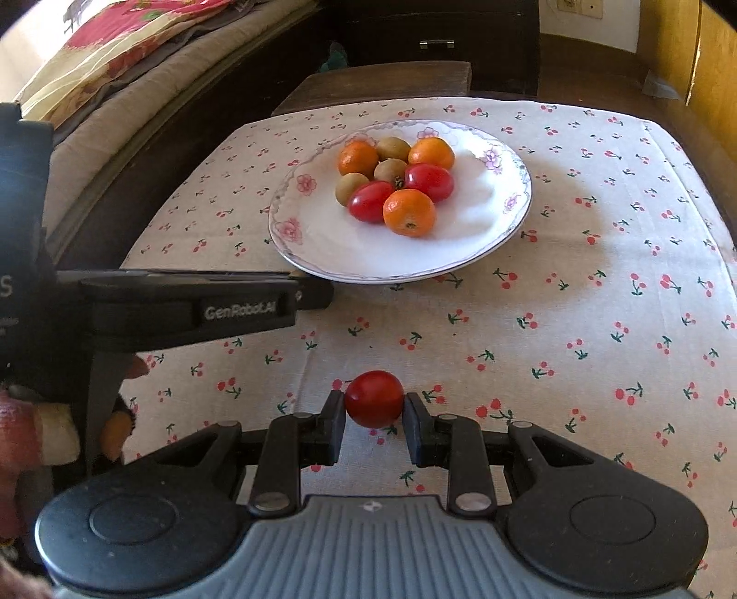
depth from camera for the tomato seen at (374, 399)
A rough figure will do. 13 cm.
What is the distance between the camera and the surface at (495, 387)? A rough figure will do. 17 cm.
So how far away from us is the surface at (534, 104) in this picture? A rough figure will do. 30 cm.
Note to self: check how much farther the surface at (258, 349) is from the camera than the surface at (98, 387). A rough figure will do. 13 cm.
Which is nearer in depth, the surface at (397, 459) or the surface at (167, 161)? The surface at (397, 459).
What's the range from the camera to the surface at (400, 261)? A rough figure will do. 22 cm.
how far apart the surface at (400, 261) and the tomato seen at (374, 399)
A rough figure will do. 11 cm.
